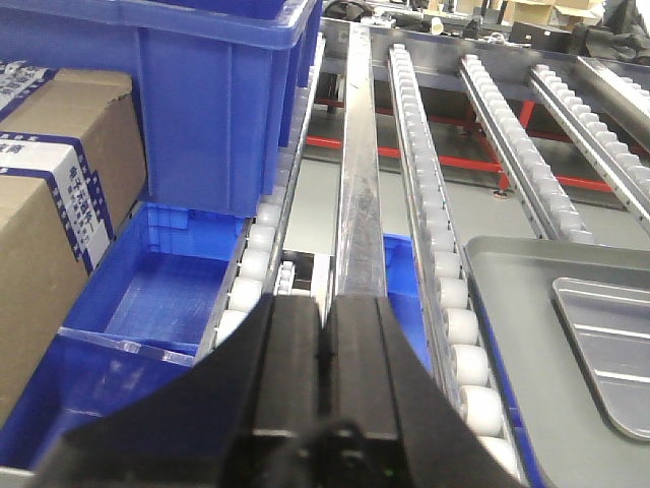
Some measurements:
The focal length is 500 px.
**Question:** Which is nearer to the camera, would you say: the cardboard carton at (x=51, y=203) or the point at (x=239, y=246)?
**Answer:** the cardboard carton at (x=51, y=203)

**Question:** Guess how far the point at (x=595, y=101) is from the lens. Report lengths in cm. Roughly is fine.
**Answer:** 93cm

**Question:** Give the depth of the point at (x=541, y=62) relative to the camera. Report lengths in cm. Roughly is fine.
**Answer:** 103cm

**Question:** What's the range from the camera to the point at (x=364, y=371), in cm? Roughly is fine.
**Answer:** 9cm

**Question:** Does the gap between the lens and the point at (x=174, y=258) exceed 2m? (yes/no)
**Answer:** no

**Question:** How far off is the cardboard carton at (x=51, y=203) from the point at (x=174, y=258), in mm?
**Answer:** 944mm

